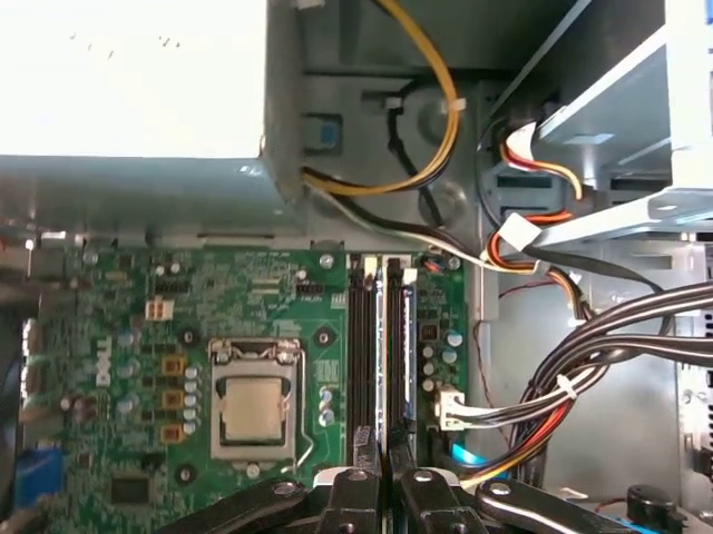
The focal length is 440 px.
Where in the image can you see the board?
[146, 323]

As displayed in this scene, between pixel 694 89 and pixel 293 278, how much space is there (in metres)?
0.19

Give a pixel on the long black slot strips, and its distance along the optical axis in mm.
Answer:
(359, 346), 245 mm

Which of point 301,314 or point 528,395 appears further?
point 301,314

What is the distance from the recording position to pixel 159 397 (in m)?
0.24

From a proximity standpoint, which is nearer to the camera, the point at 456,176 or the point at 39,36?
the point at 39,36

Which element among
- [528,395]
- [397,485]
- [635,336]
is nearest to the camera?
[397,485]

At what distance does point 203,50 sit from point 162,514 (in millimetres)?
238

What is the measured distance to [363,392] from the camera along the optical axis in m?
0.24

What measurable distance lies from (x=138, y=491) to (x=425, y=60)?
11.33 inches

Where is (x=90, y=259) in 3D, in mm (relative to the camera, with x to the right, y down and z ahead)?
(-148, -8, 246)

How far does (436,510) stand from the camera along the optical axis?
8.5 centimetres

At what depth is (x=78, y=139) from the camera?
110 millimetres

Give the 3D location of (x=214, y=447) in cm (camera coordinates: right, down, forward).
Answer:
(-7.6, 9.5, 23.8)

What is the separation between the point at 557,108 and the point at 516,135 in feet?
0.07

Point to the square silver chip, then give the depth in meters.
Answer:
(254, 406), 0.240 meters

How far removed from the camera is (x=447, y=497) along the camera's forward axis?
9.1 centimetres

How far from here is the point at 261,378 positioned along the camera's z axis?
0.24 metres

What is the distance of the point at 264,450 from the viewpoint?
239 mm

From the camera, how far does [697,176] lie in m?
0.11
